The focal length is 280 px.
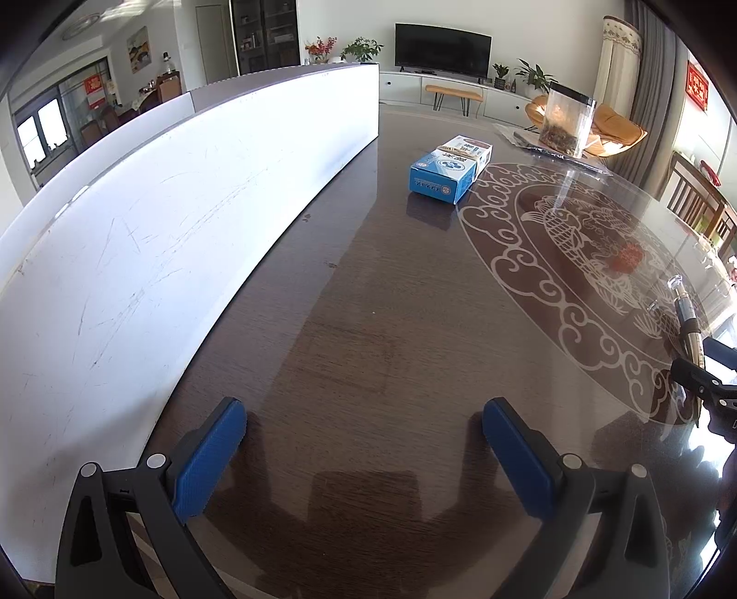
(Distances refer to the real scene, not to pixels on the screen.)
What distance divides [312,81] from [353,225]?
0.109 meters

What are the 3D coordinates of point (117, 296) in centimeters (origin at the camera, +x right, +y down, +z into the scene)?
(-8.8, -0.8, 7.5)

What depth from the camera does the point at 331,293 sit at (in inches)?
5.97

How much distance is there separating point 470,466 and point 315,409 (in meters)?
0.069

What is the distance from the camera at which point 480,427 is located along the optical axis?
10.8 centimetres

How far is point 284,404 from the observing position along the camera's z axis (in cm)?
11.6

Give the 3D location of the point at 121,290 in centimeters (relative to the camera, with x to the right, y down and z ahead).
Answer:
(-8.7, -1.1, 7.6)

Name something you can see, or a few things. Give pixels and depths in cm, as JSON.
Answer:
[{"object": "long white board", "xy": [138, 258], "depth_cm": 8.0}]

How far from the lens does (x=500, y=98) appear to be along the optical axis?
1728 millimetres

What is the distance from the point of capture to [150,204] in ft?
0.253

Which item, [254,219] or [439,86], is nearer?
[254,219]

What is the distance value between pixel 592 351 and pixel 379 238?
0.152m

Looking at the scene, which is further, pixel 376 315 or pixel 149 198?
pixel 376 315

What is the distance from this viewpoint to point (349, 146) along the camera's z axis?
23.6 centimetres

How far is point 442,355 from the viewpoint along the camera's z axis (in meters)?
0.129

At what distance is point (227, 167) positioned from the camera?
0.357 ft

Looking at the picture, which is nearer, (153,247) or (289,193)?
(153,247)

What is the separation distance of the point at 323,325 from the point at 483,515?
11.4 centimetres
